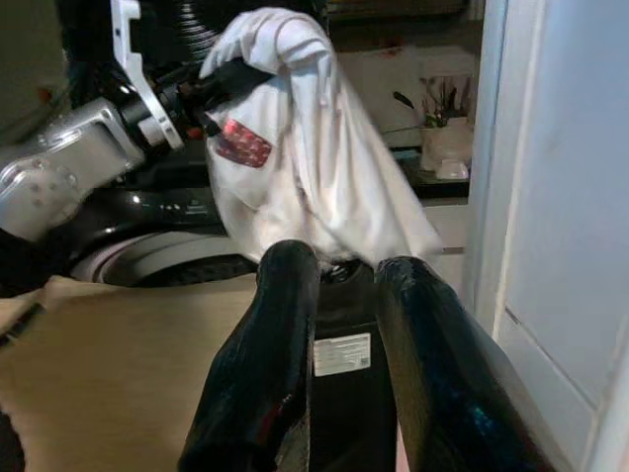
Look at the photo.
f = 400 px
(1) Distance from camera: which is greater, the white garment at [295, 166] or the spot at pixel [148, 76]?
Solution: the white garment at [295, 166]
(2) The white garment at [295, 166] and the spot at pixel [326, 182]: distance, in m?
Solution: around 0.034 m
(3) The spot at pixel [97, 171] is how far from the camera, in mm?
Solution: around 314 mm
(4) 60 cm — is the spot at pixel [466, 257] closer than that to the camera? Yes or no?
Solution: yes
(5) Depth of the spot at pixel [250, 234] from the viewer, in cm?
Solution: around 40.4 cm
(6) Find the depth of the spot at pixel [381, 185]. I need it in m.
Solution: around 0.371 m
